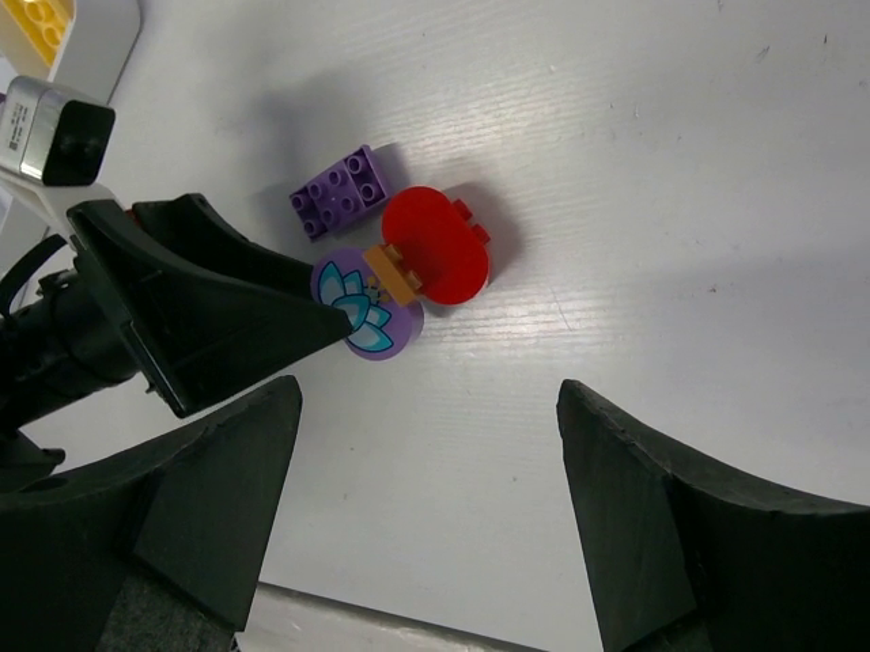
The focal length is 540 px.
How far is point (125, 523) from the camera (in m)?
0.07
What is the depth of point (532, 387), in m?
0.31
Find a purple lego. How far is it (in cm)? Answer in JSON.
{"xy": [348, 190], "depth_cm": 29.6}
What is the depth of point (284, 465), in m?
0.14
